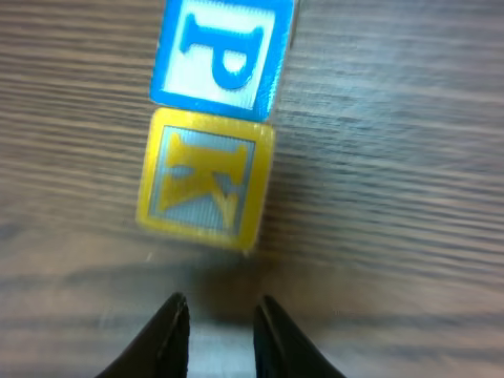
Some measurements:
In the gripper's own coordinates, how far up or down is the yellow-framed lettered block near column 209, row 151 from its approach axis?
4 centimeters up
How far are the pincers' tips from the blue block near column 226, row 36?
7 centimeters
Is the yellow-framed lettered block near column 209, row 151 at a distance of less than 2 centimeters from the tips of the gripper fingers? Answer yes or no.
no
